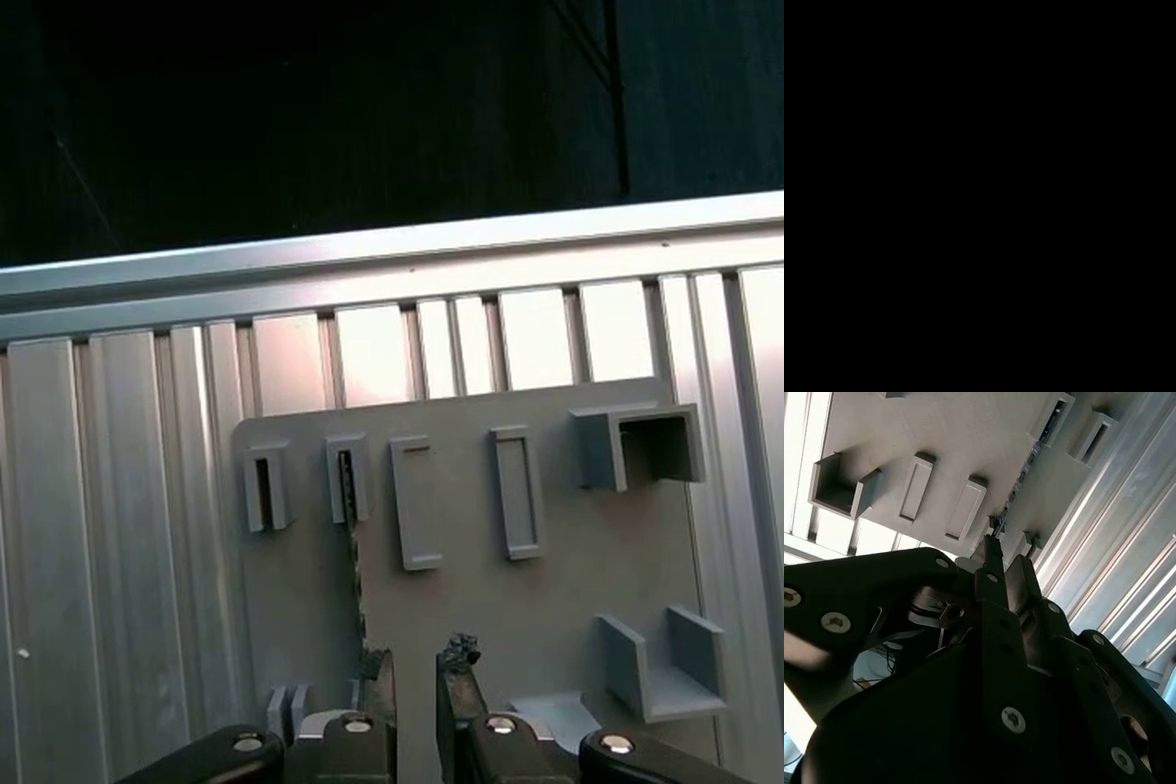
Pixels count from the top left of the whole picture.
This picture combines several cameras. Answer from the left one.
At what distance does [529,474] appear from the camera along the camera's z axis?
0.958 ft

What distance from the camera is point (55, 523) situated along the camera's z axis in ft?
0.98

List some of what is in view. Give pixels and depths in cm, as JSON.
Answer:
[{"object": "grey holder plate", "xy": [535, 629], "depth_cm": 29.8}]

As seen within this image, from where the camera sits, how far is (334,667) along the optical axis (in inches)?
11.57

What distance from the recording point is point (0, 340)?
30.4 centimetres

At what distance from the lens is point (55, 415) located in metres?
0.30

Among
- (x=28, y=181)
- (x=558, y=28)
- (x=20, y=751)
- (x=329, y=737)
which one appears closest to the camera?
(x=329, y=737)

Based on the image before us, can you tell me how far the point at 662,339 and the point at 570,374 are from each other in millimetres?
50

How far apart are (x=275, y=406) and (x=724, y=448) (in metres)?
0.22

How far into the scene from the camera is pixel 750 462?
12.49 inches

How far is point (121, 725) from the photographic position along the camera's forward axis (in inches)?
11.53

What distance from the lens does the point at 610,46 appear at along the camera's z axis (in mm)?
1066

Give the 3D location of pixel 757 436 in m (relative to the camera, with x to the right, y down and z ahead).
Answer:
(0.176, 0.022, 0.316)

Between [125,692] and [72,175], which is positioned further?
[72,175]

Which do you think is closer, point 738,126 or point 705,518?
point 705,518

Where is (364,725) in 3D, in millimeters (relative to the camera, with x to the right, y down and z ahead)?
(-5, 63, 120)

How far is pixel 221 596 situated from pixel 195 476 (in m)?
0.06

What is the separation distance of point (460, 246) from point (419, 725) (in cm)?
22.5
